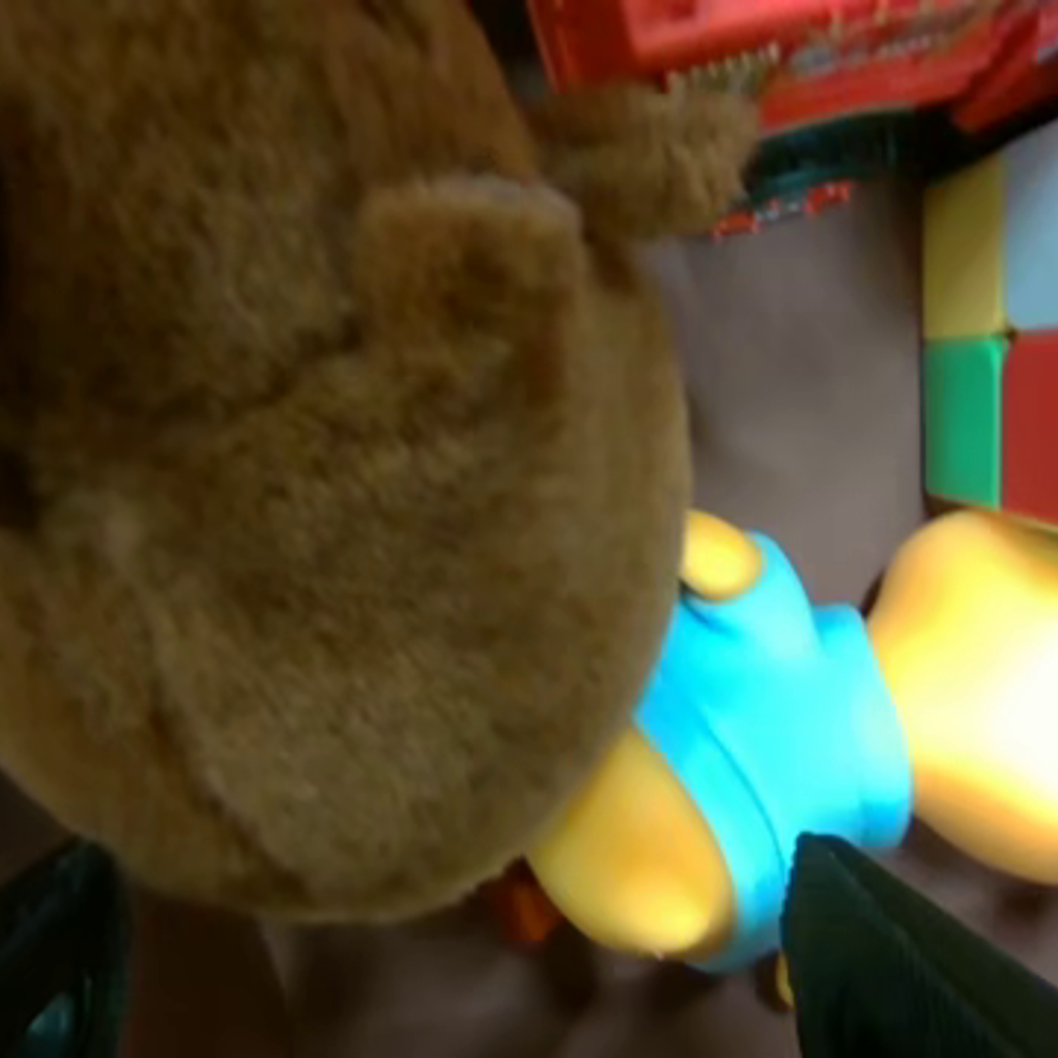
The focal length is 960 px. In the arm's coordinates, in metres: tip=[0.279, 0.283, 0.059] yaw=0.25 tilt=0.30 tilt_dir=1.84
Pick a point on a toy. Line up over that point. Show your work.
Toy: at (1056, 706)
Going straight down, the gripper lands at: (468, 673)
Error right in the picture ≈ 0.074 m
Error up in the picture ≈ 0.010 m (measured in the arm's xy plane; from this camera angle, the point appears below the landing spot)
Picture right, in the arm's axes = (cos(yaw), sin(yaw)) = (cos(0.25), sin(0.25)) = (0.969, 0.247)
Picture up, in the arm's axes = (-sin(yaw), cos(yaw)) = (-0.247, 0.969)
Move = error right × picture right + error up × picture up = 0.074 × (0.969, 0.247) + 0.010 × (-0.247, 0.969) = (0.069, 0.028) m
Goal = tip + move = (0.279, 0.283) + (0.069, 0.028) = (0.348, 0.311) m
Length of the move = √(0.069² + 0.028²) = 0.074 m
Lined up to begin with (within 0.02 m)? 0.074 ≥ 0.02, so no
